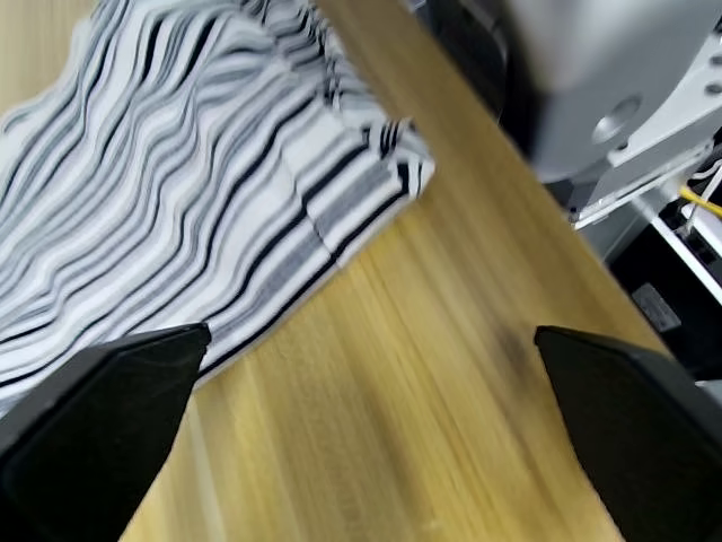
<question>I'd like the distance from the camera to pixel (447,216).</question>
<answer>Around 0.112 m.</answer>
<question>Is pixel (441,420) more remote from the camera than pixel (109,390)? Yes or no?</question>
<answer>Yes.</answer>
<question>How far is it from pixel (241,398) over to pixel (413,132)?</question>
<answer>Around 0.110 m.</answer>
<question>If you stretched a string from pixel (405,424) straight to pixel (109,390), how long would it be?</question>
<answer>Around 0.073 m.</answer>
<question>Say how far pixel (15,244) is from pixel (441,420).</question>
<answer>Around 0.229 m.</answer>
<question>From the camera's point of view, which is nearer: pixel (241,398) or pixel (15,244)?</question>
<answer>Pixel (241,398).</answer>
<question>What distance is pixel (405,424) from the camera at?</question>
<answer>Around 0.101 m.</answer>
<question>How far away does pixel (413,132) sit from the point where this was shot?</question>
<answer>Around 0.119 m.</answer>
